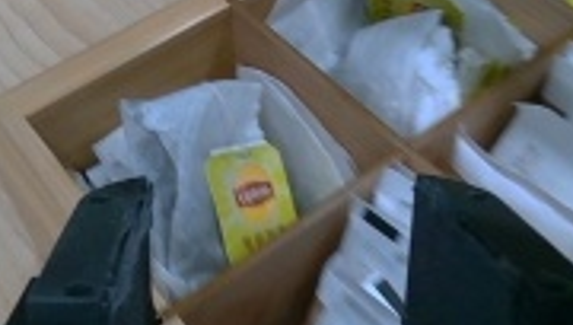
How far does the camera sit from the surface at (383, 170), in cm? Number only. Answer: 16.4
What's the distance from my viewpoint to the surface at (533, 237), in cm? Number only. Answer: 8.5
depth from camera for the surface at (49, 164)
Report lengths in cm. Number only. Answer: 16.5
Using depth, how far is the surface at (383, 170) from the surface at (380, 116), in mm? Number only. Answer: 33
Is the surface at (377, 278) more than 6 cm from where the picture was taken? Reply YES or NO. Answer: YES
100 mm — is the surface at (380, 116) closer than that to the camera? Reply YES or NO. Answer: NO
